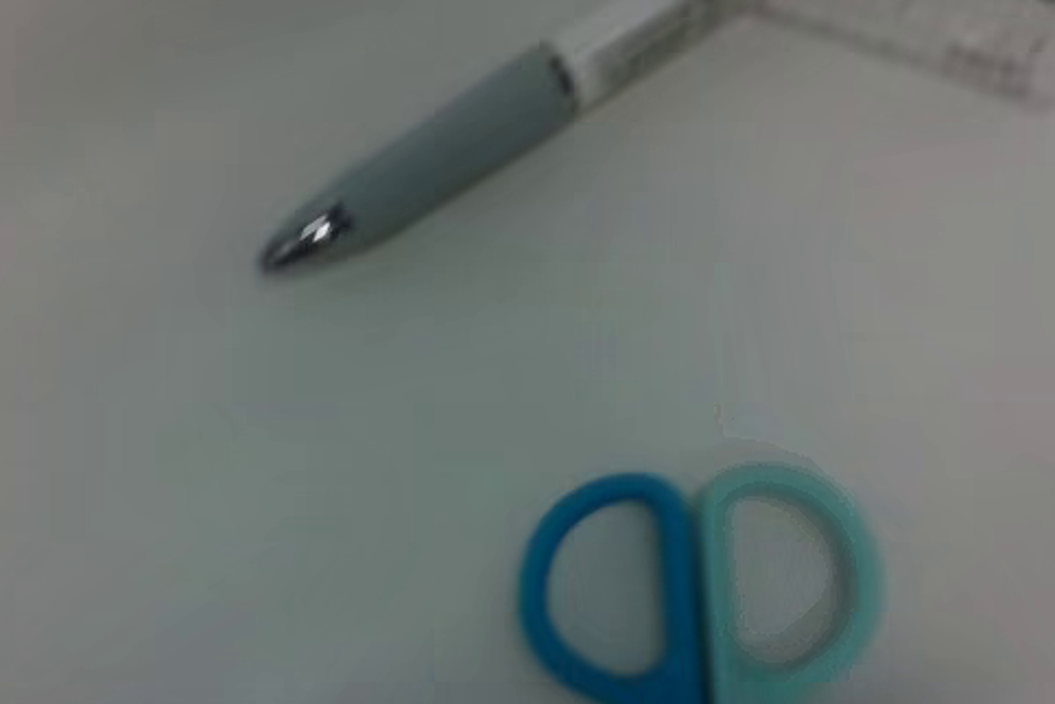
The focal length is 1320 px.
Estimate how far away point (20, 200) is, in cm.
22.0
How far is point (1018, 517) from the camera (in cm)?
20.1
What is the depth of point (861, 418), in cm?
20.4
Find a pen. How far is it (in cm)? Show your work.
Location: (573, 71)
Edge pixels: (481, 83), (526, 151)
Span in the image = sqrt((526 - 481)^2 + (151 - 83)^2) = 82 px
Real span ≈ 1.2 cm
Depth = focal length * real span / span in the image = 1320 * 1.2 / 82 = 19.3 cm
